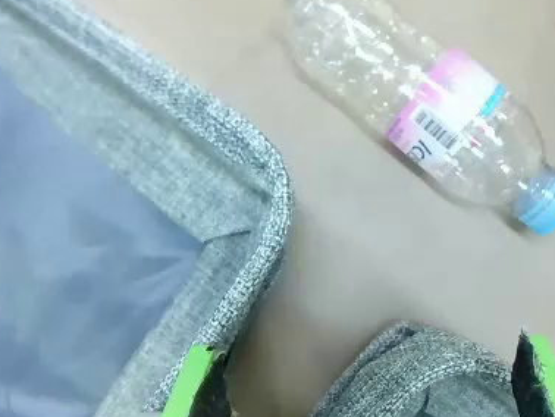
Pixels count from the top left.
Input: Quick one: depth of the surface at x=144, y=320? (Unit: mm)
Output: 249 mm
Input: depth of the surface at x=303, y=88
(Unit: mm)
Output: 273 mm
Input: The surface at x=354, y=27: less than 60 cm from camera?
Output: yes
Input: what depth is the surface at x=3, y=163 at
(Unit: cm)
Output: 26.0 cm
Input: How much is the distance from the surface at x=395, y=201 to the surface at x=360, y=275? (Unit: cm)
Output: 4.1 cm
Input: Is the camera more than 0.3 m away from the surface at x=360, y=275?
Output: no
